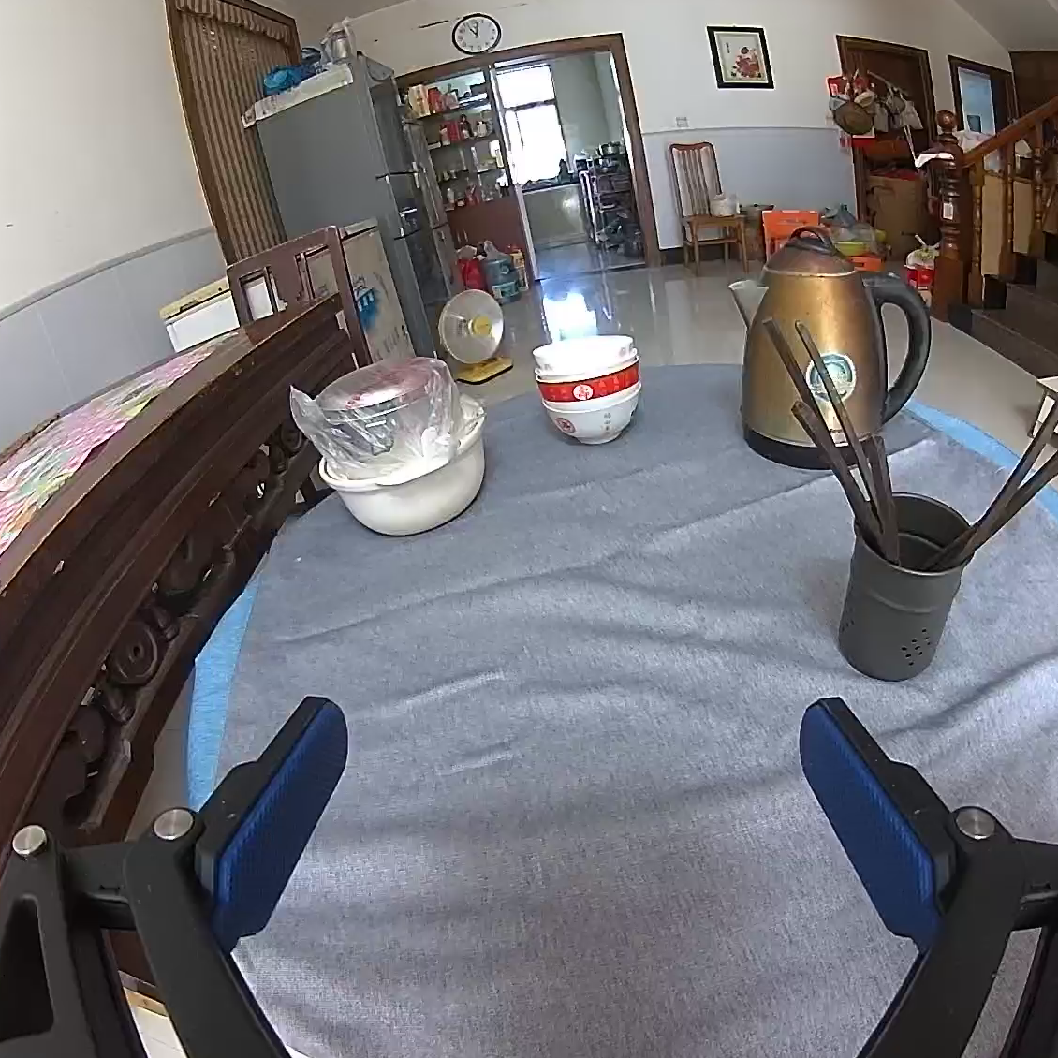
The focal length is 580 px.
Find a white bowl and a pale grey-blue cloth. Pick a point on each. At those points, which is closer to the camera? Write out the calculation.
White bowl: pixel (427, 502), depth ≈ 54.9 cm
Pale grey-blue cloth: pixel (572, 882), depth ≈ 27.6 cm
Compare the depths: 27.6 < 54.9
Answer: pale grey-blue cloth
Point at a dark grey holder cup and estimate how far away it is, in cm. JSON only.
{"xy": [895, 611], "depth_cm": 30.3}
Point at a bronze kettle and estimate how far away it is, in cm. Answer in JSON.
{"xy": [812, 286], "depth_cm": 46.3}
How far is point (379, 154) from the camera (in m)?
2.22
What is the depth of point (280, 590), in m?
0.54
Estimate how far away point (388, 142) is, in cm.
234.7
